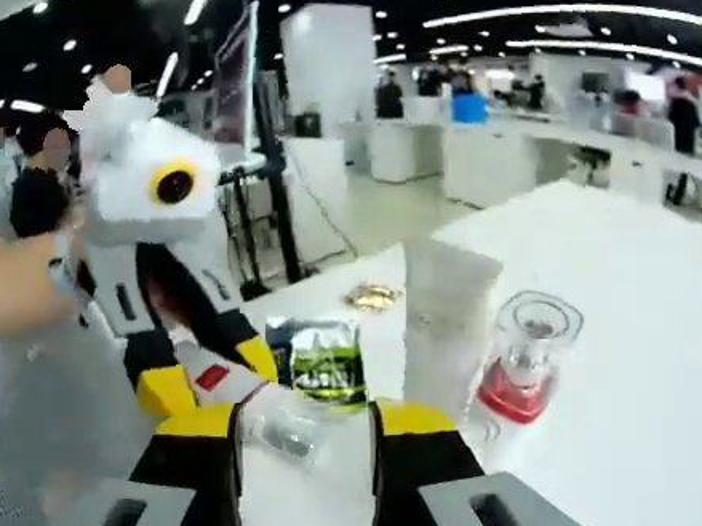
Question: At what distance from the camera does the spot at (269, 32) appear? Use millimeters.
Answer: 4056 mm

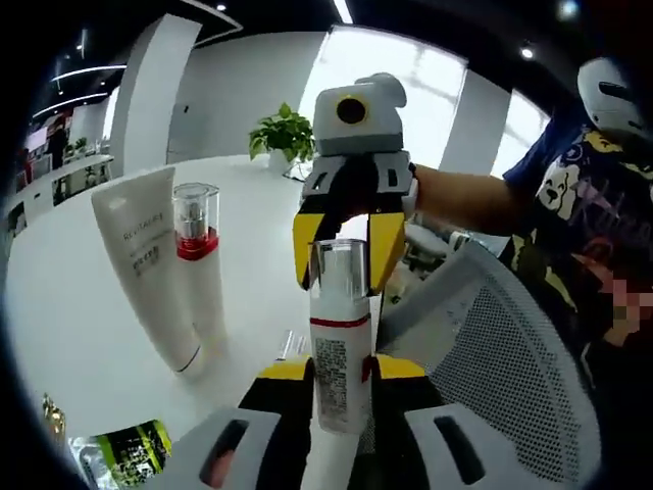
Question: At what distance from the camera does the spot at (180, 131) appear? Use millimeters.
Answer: 2176 mm

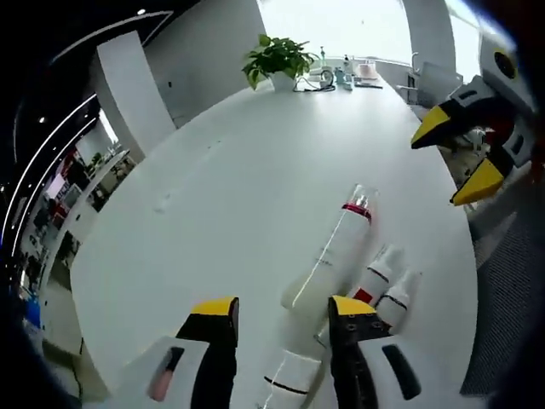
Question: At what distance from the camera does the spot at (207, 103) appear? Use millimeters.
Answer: 2321 mm

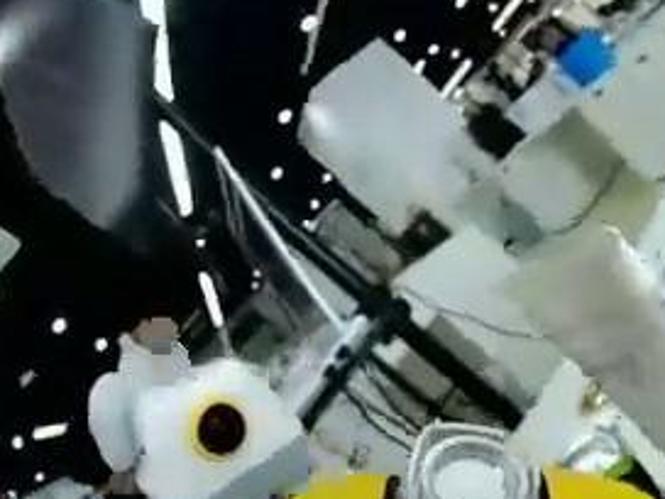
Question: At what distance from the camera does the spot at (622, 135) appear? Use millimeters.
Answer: 2621 mm

